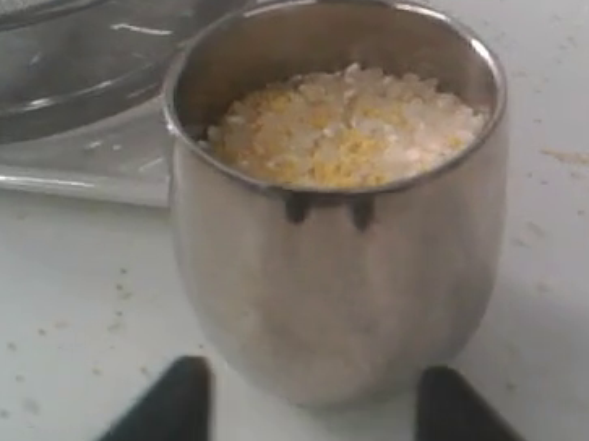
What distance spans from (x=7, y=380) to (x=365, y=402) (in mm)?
92

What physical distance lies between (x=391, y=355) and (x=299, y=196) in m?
0.047

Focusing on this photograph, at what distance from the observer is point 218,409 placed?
7.81 inches

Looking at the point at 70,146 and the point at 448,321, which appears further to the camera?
the point at 70,146

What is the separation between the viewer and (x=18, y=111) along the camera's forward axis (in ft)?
0.839

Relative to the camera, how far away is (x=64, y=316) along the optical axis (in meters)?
0.222

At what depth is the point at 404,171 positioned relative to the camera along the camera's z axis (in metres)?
0.157

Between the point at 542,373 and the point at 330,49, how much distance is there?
97 millimetres

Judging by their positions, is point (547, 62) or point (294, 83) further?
point (547, 62)

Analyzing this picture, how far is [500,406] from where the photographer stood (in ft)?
0.638

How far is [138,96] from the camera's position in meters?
0.272

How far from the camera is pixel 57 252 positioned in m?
0.240

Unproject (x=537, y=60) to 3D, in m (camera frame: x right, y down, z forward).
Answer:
(0.091, -0.060, 0.298)

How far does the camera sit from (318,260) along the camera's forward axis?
14.6 centimetres

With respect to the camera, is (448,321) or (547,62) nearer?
(448,321)

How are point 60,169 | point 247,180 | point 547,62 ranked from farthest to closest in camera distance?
point 547,62 → point 60,169 → point 247,180

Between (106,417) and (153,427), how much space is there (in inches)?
4.45

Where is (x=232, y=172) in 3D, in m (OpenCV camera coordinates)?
(-0.011, -0.009, 0.143)

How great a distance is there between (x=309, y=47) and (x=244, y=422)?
0.092 m

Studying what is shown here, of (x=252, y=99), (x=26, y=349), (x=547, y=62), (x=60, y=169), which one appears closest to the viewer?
(x=252, y=99)

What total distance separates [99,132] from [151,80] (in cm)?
2.5

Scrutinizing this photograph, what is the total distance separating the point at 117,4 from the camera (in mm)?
245

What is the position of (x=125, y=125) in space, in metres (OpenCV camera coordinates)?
(-0.057, -0.032, 0.273)
